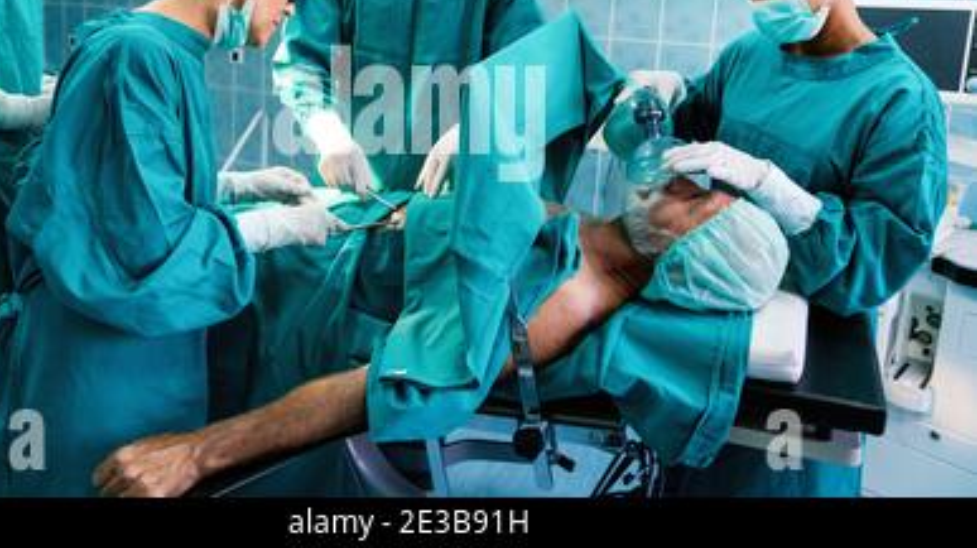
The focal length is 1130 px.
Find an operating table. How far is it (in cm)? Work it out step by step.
Position in the image: (544, 435)
Endpoints: (195, 491), (877, 375)
Apparent span = √((877 − 195)² + (491 − 375)²) = 692 px
Real span ≈ 90.8 cm
Depth = focal length × real span / apparent span = 1130 × 90.8 / 692 = 148.3 cm
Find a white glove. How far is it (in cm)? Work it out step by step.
Position in the image: (751, 183)
Endpoints: (675, 147), (816, 215)
Apparent span = √((816 − 675)² + (215 − 147)²) = 157 px
Real span ≈ 21.4 cm
Depth = focal length × real span / apparent span = 1130 × 21.4 / 157 = 154.0 cm
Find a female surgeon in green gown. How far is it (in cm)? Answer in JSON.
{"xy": [814, 130], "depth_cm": 166.7}
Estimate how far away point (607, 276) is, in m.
1.65
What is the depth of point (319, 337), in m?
1.76
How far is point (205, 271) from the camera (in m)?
1.47
